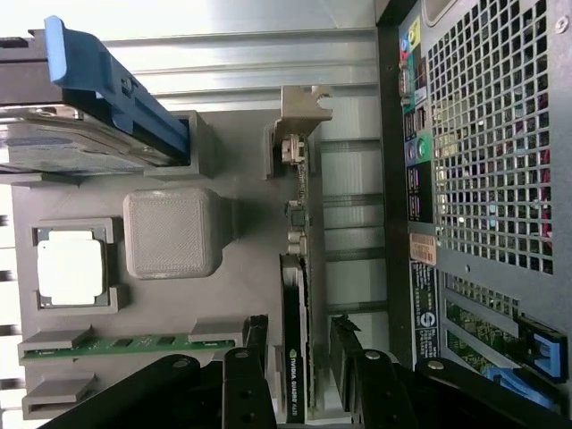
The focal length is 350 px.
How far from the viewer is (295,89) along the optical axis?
129mm

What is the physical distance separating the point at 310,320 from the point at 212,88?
0.176 meters

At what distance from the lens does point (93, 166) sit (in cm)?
20.2

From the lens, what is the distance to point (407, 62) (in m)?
0.224

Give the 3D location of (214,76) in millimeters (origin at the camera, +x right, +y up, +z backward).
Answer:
(-51, 103, -253)

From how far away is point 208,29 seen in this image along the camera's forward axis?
251 mm

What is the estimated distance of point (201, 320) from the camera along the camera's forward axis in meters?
0.252

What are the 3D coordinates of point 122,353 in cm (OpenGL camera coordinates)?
(-10.3, -8.6, -22.2)

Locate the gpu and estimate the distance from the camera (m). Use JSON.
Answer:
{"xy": [296, 294], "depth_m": 0.177}

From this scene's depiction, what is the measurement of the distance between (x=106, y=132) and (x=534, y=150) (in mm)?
152

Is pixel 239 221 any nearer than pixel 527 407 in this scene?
No

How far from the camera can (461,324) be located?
0.212 metres

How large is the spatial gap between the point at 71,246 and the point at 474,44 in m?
0.257

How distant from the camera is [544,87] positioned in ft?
0.386

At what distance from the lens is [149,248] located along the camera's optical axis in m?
0.109

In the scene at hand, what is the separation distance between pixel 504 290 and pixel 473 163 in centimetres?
5.8

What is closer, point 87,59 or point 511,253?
point 87,59
